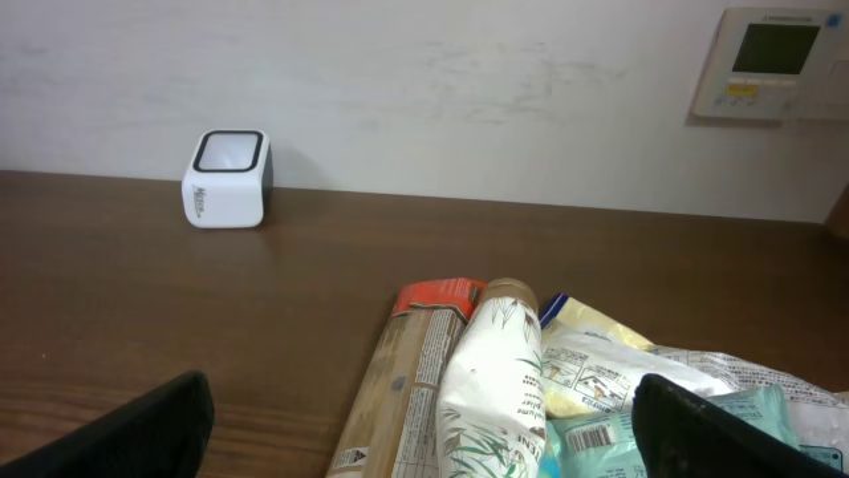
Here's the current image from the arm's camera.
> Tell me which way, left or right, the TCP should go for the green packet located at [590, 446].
right
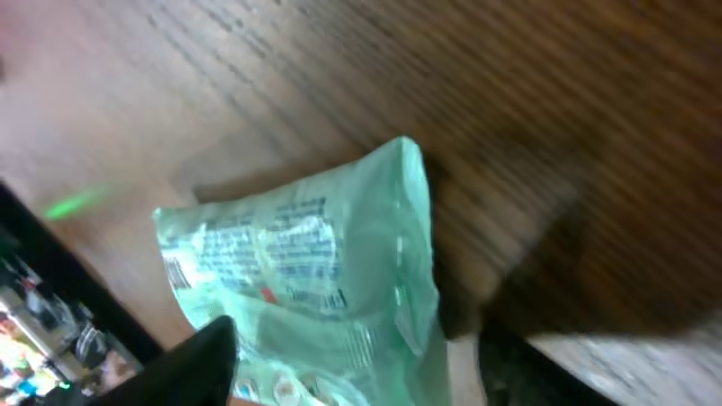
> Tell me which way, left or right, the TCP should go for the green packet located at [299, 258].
left
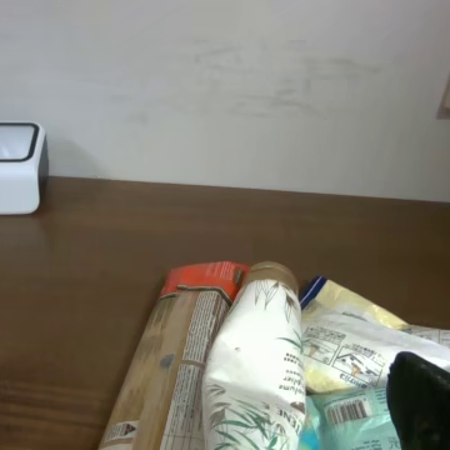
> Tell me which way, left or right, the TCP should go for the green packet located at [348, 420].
right
